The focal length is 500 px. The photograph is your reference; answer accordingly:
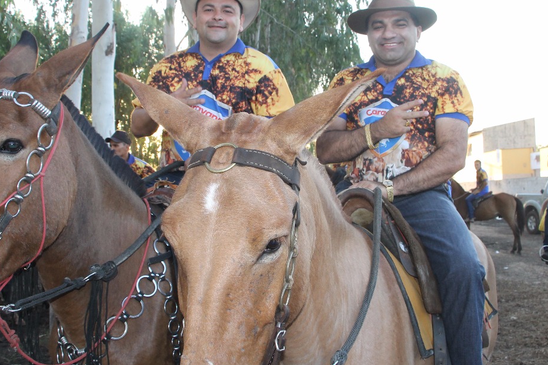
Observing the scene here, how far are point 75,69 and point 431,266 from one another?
2050 millimetres

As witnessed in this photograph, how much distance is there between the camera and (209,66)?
360 cm

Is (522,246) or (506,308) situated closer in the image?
(506,308)

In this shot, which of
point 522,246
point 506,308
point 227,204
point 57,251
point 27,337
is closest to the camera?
point 227,204

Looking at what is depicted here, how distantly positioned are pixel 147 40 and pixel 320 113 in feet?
70.7

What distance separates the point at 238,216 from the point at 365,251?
1.06 metres

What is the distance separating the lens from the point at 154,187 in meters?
3.15

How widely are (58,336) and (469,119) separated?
8.70 feet

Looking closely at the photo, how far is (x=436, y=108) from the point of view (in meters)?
3.07

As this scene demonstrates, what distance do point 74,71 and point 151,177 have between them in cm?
101

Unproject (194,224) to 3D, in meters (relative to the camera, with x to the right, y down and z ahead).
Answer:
(-0.24, 0.13, 1.48)

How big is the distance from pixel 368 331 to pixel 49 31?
19.8m

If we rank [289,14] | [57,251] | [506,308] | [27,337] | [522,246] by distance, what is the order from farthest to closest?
[522,246] > [289,14] > [506,308] > [27,337] > [57,251]

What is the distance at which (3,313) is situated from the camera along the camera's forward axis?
2.28 meters

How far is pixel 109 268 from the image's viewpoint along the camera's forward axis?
95.6 inches

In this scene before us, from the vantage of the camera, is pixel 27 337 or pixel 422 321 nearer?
pixel 422 321

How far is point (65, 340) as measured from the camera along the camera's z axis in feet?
8.44

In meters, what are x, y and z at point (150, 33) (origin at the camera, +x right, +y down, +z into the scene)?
(-5.45, -6.56, 21.83)

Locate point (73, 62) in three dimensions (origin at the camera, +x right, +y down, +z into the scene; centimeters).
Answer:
(-94, -56, 232)

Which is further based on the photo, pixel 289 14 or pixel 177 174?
pixel 289 14

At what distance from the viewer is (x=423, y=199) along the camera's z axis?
2.92 meters

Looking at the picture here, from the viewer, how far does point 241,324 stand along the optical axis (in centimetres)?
146

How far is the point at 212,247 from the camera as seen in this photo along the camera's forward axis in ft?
4.74
